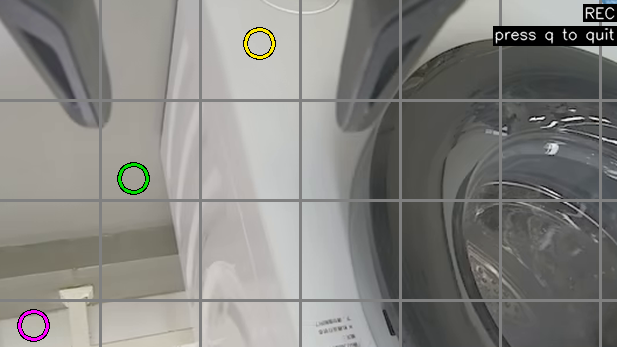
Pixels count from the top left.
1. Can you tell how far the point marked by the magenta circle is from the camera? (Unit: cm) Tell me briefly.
Roughly 115 cm.
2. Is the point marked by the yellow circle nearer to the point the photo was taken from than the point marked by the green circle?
yep
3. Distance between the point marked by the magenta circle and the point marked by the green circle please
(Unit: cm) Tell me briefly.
About 45 cm, straight-line.
